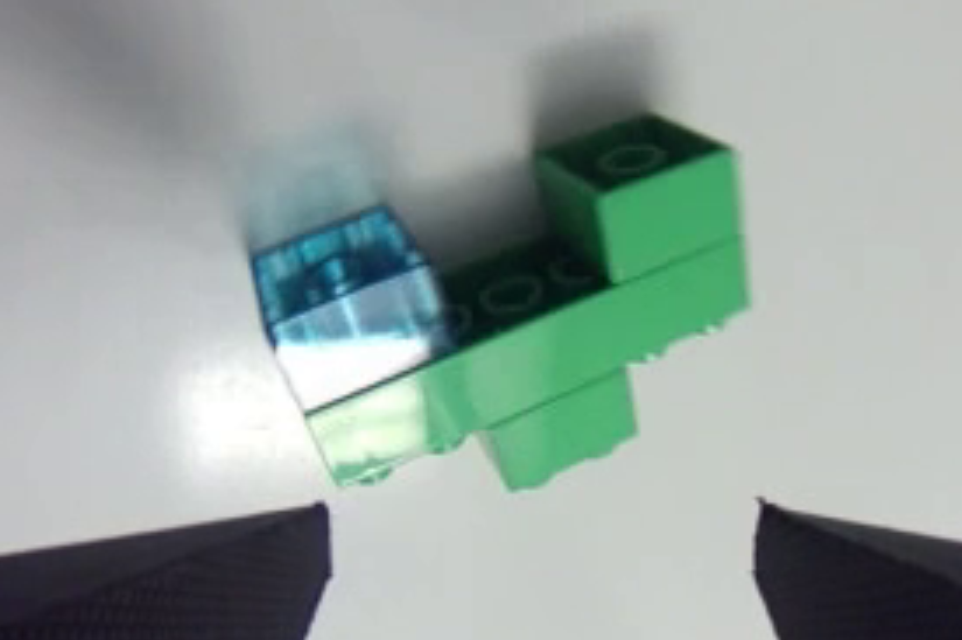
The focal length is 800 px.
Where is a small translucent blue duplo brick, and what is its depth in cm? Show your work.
Position in the image: (348, 285)
Opposite edges: (272, 336), (432, 276)
Apparent size = sqrt((432 - 272)^2 + (336 - 276)^2) = 171 px
Actual size ≈ 3.0 cm
Distance = focal length * actual size / apparent size = 800 * 3.0 / 171 = 14.0 cm
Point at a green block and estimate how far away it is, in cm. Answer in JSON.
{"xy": [634, 183], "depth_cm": 14.6}
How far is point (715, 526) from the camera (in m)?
0.251
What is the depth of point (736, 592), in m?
0.275
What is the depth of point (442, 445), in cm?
15.2
